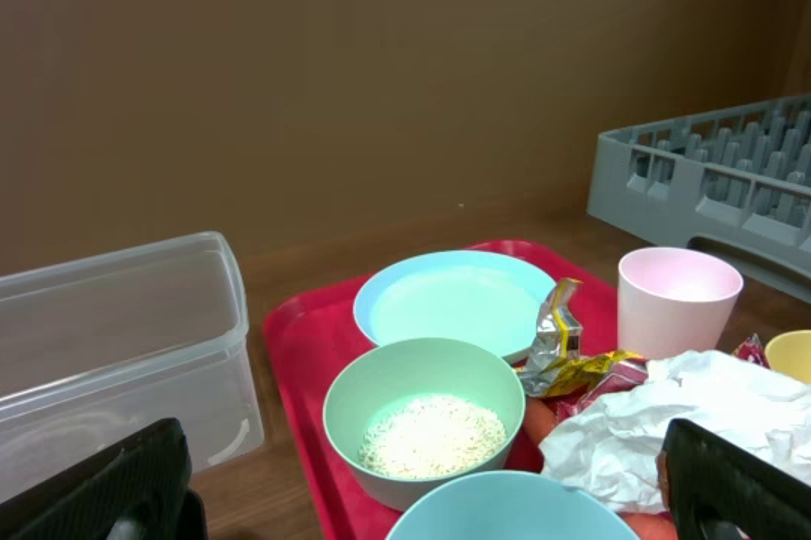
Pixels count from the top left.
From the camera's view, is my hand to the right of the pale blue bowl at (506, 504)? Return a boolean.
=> false
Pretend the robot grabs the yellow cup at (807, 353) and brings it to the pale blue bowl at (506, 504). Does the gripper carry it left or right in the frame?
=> left
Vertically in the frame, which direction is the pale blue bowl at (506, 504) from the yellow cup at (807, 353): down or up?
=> down
